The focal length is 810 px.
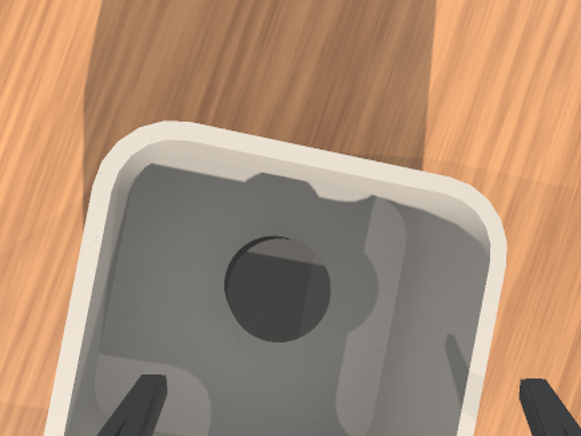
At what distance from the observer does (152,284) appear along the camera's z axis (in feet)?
0.920

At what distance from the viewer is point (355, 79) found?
0.291 meters

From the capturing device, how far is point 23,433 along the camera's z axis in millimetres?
279

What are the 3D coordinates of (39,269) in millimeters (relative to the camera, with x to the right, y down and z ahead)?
(-85, 17, 278)

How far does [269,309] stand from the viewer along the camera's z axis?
0.266 meters

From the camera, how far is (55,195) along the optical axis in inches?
10.95

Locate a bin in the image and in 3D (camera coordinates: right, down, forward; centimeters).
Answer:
(310, 403), at (0.7, 6.6, 28.9)

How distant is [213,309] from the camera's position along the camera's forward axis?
0.930 feet

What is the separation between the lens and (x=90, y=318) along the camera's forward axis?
21.0 centimetres

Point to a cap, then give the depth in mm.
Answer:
(277,289), 266 mm

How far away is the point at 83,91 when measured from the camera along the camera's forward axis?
27.9 centimetres

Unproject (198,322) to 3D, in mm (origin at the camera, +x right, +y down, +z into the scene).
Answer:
(-32, 37, 283)
